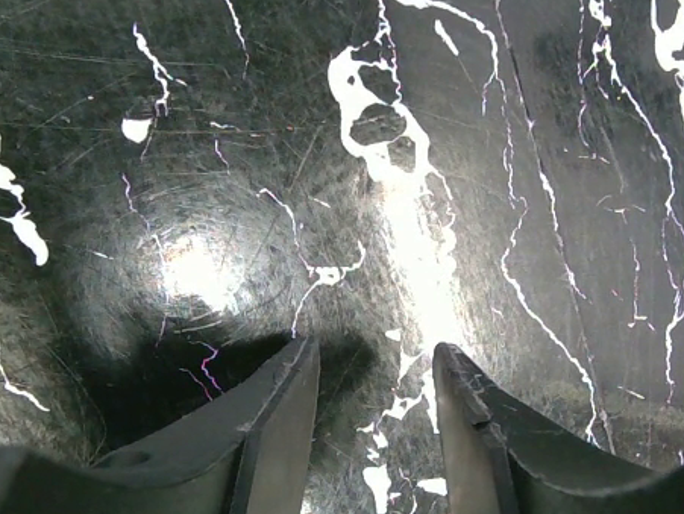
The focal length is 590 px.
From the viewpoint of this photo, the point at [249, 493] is 77 mm away.
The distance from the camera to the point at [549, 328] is 186 mm.
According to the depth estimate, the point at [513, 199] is 181 mm from the camera.
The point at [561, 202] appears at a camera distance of 189 mm.
